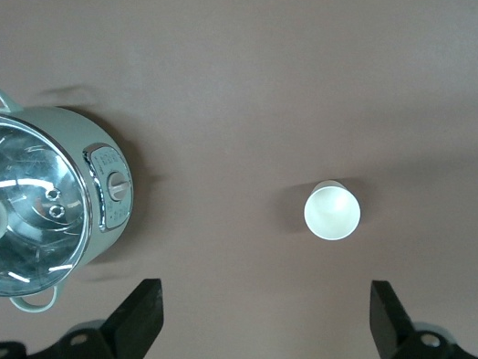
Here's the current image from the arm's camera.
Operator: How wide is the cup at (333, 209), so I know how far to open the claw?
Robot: 76 mm.
